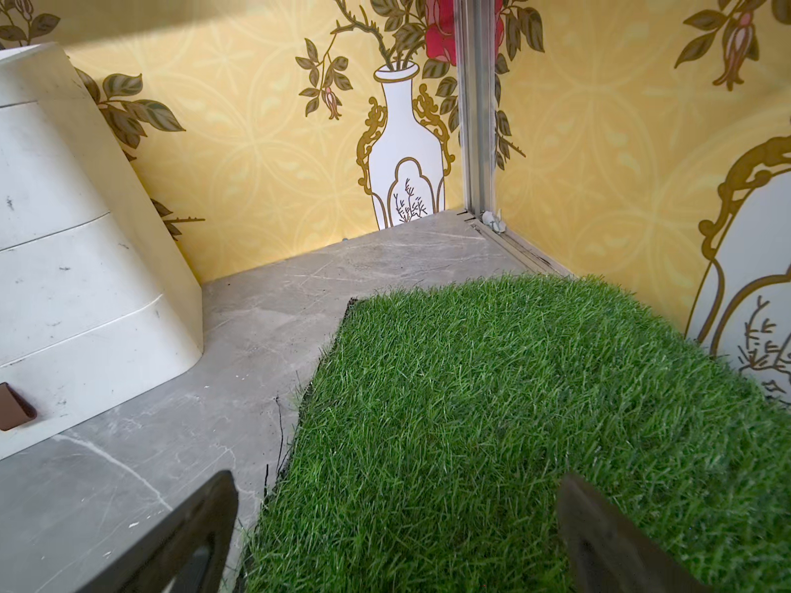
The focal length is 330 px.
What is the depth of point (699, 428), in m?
0.200
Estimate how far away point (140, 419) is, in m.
0.289
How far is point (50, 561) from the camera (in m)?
0.208
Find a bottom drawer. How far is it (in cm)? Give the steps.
Pixel: (114, 361)
Edges: (23, 358), (56, 433)
Size in the image = sqrt((56 - 23)^2 + (433 - 358)^2) = 82 px
True size: about 7.0 cm
Depth = focal length * true size / size in the image = 330 * 7.0 / 82 = 28.2 cm
